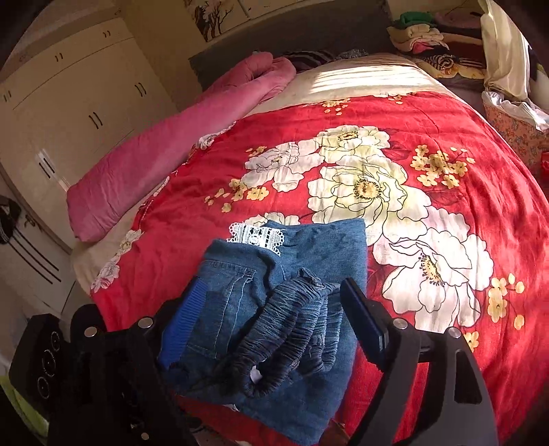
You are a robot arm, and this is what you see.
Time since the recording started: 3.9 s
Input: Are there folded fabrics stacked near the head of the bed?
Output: Yes, there are
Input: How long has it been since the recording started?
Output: It has been 3.9 s since the recording started.
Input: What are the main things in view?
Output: Bed, floral bedsheet, denim garment, pink roll, headboard, wardrobe, folded cloths
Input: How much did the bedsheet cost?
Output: The photo doesn't show what the bedsheet cost, so I can't tell.
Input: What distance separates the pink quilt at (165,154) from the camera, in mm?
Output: roughly 662 mm
